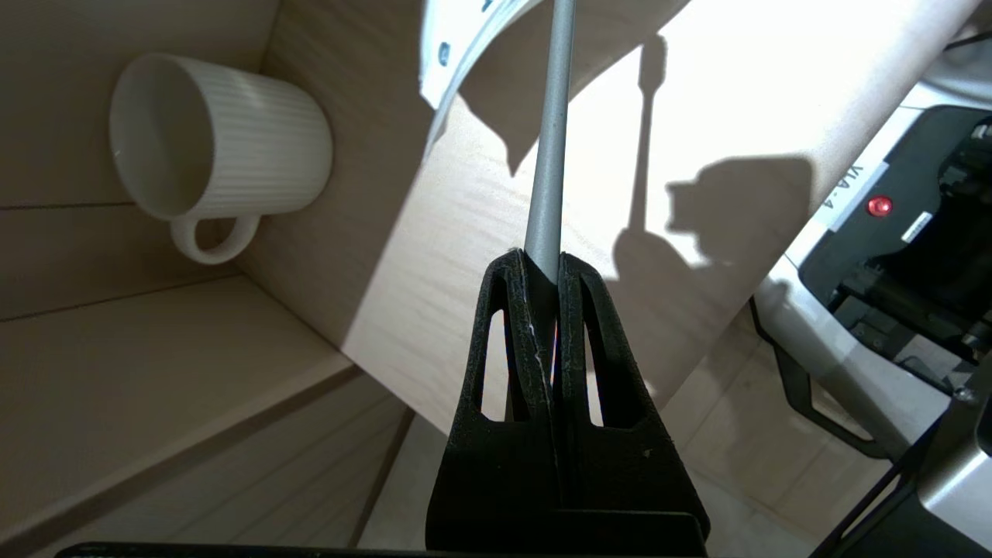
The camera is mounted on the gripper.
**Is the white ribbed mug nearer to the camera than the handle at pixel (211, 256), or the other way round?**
the white ribbed mug

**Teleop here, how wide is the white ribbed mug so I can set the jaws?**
4.6 in

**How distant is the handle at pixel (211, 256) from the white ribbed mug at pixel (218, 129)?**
4.0 in

